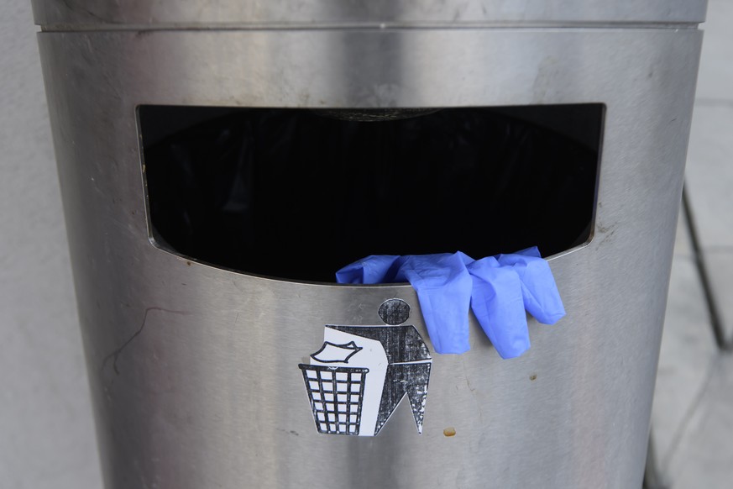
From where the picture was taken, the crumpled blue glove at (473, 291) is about 0.582 metres away.
